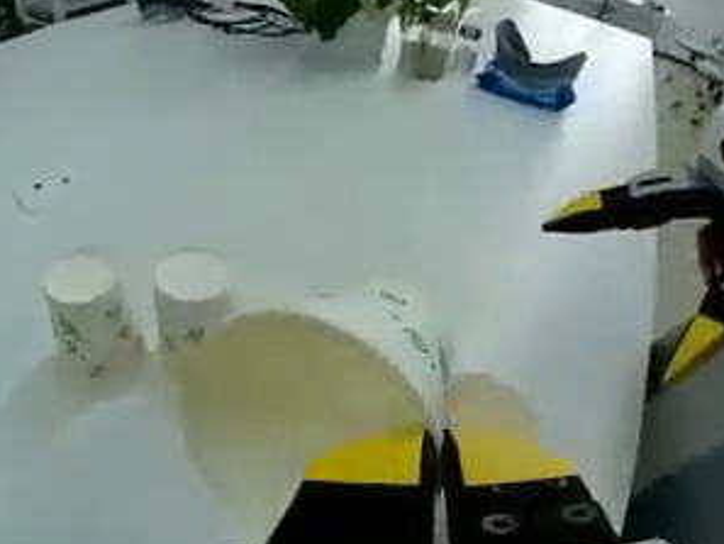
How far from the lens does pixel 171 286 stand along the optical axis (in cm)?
30.1

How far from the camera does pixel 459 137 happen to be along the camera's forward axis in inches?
27.06

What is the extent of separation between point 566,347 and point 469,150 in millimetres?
344

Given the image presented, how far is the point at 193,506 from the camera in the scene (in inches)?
11.09

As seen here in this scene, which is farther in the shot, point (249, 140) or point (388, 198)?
point (249, 140)

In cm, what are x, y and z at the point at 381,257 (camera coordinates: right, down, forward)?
(1.8, -1.4, 47.9)

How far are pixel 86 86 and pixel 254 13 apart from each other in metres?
0.50

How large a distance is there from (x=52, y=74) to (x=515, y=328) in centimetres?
79.7

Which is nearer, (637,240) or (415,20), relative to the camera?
(637,240)

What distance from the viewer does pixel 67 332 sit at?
28.9cm

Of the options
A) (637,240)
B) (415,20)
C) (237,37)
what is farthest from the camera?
(237,37)

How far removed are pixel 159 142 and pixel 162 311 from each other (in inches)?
13.91

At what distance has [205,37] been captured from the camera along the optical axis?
2.930 feet

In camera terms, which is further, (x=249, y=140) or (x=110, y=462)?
(x=249, y=140)

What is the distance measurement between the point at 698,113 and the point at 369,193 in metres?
4.20

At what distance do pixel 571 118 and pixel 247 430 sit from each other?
843 millimetres

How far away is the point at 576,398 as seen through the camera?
1.214 ft

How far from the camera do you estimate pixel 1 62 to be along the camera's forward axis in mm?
732

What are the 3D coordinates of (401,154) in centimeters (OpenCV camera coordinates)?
(4.8, -14.5, 62.8)

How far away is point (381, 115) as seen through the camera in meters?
0.71

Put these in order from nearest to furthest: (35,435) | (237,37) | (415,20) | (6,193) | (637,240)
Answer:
(35,435) < (6,193) < (637,240) < (415,20) < (237,37)

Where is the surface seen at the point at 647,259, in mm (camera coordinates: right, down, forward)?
(316, -5, 515)

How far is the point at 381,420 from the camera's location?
4.41 inches
